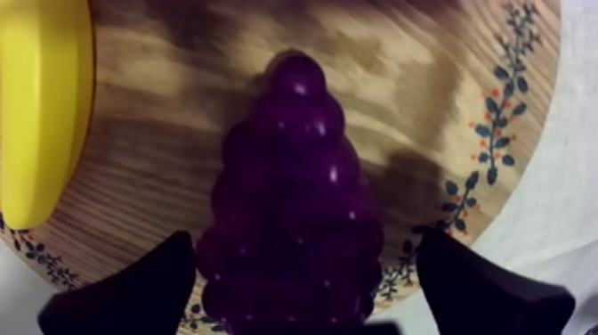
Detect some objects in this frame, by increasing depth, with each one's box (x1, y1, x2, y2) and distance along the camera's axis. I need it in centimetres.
yellow plastic banana: [0, 0, 93, 229]; 8.9 cm
purple plastic grape bunch: [197, 53, 384, 335]; 10.3 cm
round wooden plate: [4, 0, 560, 311]; 13.1 cm

